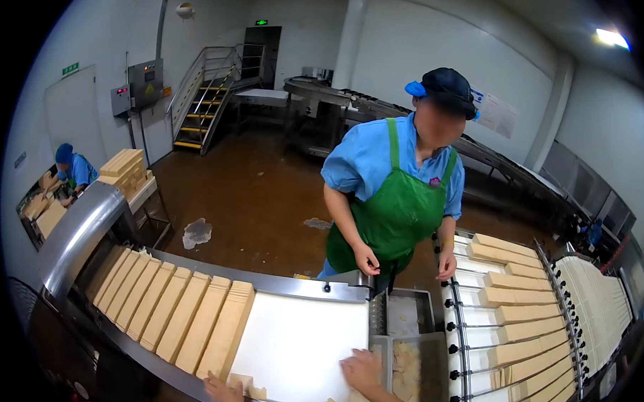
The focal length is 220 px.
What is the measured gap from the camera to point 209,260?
185.2cm

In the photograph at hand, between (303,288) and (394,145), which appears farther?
(303,288)

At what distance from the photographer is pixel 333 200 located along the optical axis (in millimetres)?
776

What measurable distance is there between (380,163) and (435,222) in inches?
11.80

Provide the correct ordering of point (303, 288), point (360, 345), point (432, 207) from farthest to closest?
point (303, 288) → point (432, 207) → point (360, 345)

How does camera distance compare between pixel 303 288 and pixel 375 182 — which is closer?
pixel 375 182

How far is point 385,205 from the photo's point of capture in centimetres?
67.7

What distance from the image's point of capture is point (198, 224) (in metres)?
2.07

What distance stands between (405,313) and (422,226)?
1341mm

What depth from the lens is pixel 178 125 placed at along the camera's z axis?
3288 mm

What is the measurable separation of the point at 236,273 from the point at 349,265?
0.47 meters

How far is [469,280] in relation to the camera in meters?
0.79

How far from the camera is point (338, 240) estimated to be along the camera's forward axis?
36.10 inches

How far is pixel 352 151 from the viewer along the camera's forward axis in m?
0.66

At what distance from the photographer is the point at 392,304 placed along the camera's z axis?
1675mm

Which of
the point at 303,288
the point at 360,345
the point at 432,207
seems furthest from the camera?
the point at 303,288

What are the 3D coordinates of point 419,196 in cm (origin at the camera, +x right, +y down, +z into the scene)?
(31.4, -1.7, 65.5)

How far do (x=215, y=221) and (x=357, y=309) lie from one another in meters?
2.19

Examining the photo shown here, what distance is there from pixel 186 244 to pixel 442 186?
7.487 ft

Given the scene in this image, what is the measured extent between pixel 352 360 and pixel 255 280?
46.3cm

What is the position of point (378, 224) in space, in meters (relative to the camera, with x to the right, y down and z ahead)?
(0.192, 0.081, 0.725)

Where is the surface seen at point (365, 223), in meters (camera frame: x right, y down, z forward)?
(0.155, 0.080, 0.772)
